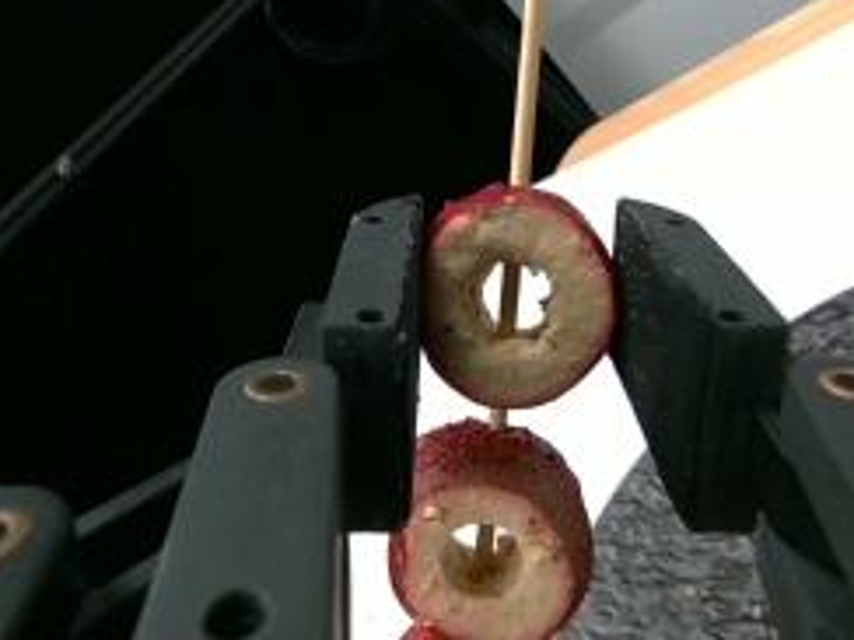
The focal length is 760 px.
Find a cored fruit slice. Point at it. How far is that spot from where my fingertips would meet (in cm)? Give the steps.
Where the fingertips would meet: pixel (516, 264), depth: about 11.2 cm
Cored fruit slice: pixel (512, 225), depth: about 10.2 cm
Ahead = object depth - fingertip depth = 10.2 - 11.2 = -1.0 cm
Right of the fingertips: about -0.1 cm
Down from the fingertips: about -0.6 cm
Straight-line distance = sqrt(ahead^2 + right^2 + down^2) = sqrt((-1.0)^2 + (-0.1)^2 + (-0.6)^2) = 1.2 cm
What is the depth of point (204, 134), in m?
1.30
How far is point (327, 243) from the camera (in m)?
1.38
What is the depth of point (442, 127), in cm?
153.2
